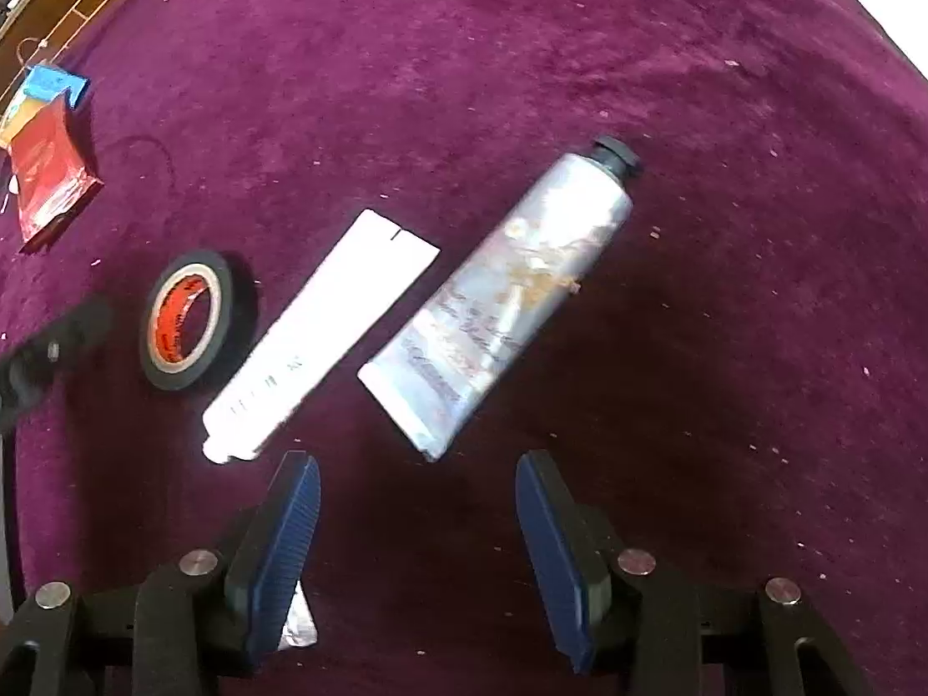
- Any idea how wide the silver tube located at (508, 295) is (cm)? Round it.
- Around 3 cm, I'd say.
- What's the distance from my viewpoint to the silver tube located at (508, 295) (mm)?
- Somewhere near 137 mm.
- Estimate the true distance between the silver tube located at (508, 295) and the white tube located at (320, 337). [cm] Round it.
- Straight line: 6 cm.
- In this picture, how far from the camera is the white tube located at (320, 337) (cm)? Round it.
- The depth is 17 cm.
